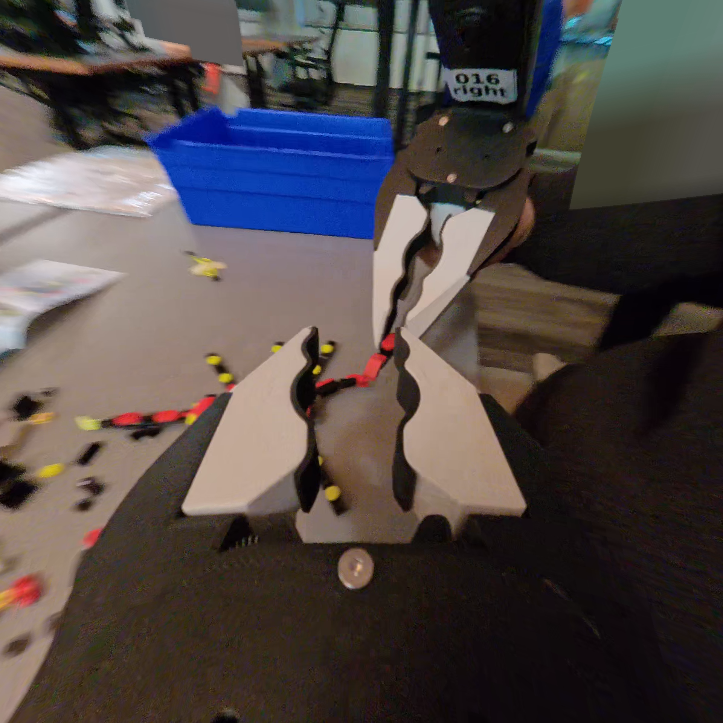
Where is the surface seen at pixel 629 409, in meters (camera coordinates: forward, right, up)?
(0.189, 0.167, -0.030)

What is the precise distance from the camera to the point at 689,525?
0.136 m

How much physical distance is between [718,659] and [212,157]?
52.2cm

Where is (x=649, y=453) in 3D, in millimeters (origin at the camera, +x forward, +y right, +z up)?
(164, 156, -50)

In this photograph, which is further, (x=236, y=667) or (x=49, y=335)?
(x=49, y=335)

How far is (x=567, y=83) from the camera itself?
10.092 feet

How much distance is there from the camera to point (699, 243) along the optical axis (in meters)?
0.251

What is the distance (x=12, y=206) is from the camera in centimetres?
44.0

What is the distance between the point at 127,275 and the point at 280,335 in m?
0.206

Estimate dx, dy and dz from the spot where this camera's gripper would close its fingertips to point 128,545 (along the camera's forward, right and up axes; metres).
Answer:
(-0.096, -0.043, -0.049)

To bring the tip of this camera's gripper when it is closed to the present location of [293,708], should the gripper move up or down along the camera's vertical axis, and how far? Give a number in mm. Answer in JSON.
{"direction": "down", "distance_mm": 57}

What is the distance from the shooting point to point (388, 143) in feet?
1.615

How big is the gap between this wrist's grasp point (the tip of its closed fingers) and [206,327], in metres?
0.207

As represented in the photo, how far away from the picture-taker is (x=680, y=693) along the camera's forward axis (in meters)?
0.114

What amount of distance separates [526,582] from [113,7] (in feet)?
15.765

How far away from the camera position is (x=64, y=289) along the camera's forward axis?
0.310m

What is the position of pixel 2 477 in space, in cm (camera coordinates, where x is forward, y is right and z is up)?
(18.6, -22.1, -7.1)

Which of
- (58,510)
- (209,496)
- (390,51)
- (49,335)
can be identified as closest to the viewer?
(209,496)

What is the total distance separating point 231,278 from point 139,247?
0.141 metres

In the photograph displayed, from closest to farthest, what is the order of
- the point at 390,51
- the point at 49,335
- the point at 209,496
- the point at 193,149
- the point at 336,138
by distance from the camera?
the point at 209,496 → the point at 49,335 → the point at 193,149 → the point at 336,138 → the point at 390,51

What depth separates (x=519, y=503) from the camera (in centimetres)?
6.4

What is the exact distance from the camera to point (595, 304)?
156.8 cm

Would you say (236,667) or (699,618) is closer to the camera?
(236,667)

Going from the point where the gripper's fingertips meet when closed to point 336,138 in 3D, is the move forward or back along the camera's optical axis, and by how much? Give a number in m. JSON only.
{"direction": "forward", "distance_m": 0.340}

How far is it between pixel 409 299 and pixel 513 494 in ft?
0.954

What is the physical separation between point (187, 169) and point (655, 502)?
515mm

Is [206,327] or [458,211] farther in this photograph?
[206,327]
